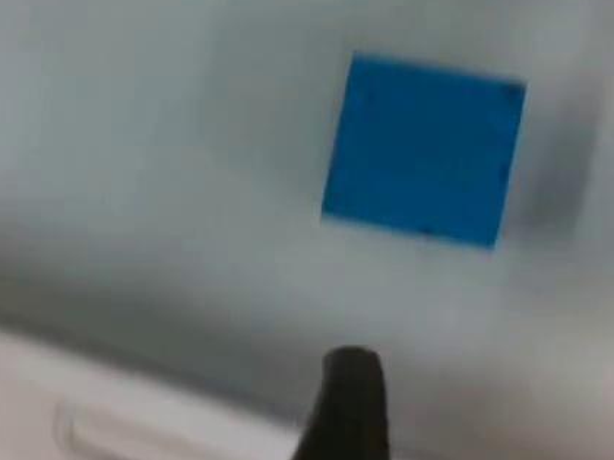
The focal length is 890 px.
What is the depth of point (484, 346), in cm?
30.3
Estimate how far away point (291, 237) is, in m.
0.314
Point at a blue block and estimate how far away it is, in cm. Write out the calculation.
Location: (426, 135)
Edges: (338, 132), (510, 166)
Size in pixels = sqrt((510 - 338)^2 + (166 - 132)^2) = 175 px
Physical size ≈ 5.0 cm
Depth = focal length * physical size / size in pixels = 890 * 5.0 / 175 = 25.4 cm
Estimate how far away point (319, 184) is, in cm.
31.7
